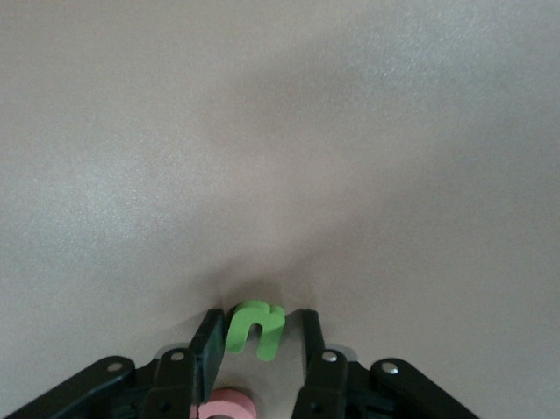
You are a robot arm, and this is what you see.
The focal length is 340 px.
How far apart are the pink letter at [226, 407] and the green letter at [253, 313] in real space, point to point (centimeters)?
4.9 cm
How far apart are point [504, 357] and point [217, 385] in real space, point to point (centimeters)?
14.0 cm
How far apart are point [12, 222] and point [177, 305] in real space, point to point (centimeters)?
8.0 cm
How far apart are point [248, 37] and point [527, 313] in real space, point to point (centimeters)?
17.7 cm
What's the distance to the green letter at [253, 313] from the camera position (centimeters)?
14.9 cm
what is distance of the pink letter at [226, 407] to the camera
Report lengths in centimeters.
15.6 cm
What is the depth value of point [217, 385] (centimeters)?
16.4 cm
